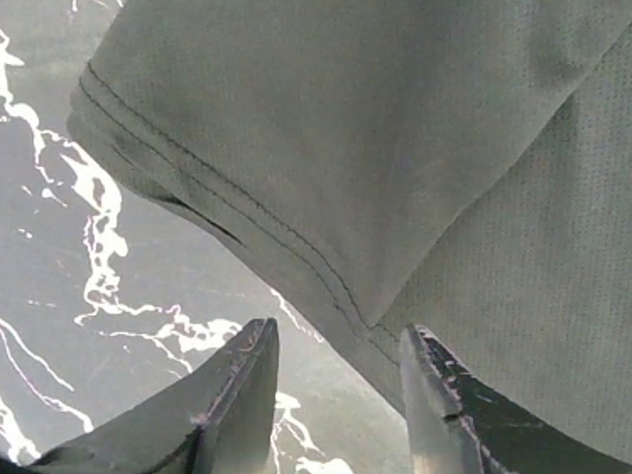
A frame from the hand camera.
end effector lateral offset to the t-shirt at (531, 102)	Right by 0.051 metres
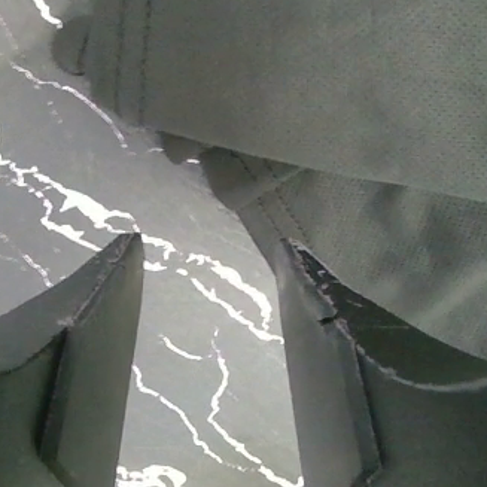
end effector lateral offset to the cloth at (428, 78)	Right by 0.057 metres
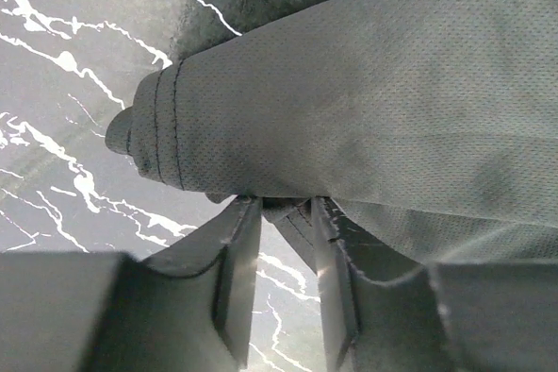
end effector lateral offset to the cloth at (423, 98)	Right by 0.041 metres
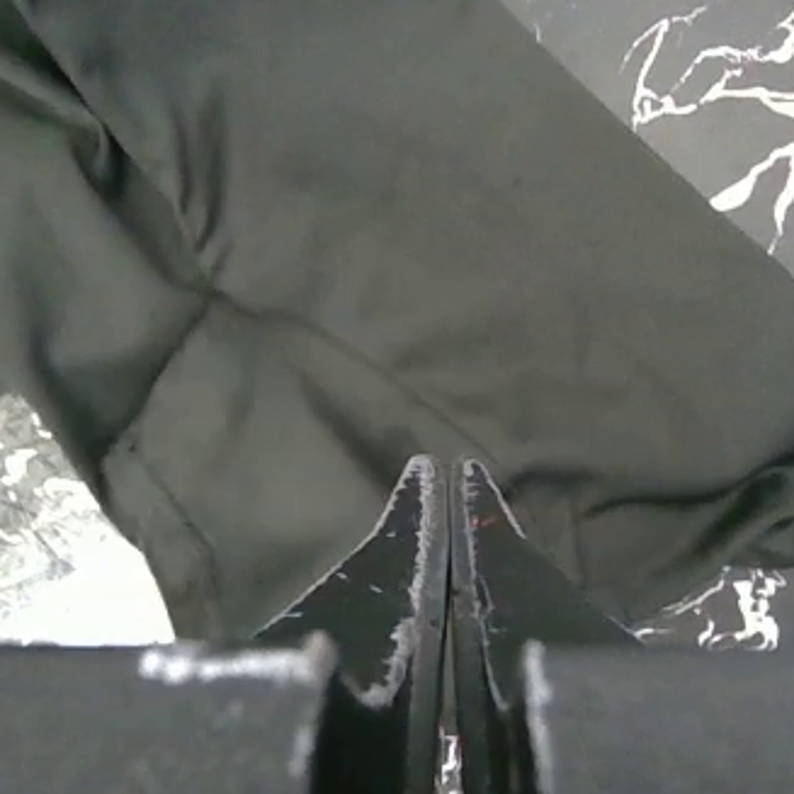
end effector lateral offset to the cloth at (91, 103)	Left by 0.113 metres
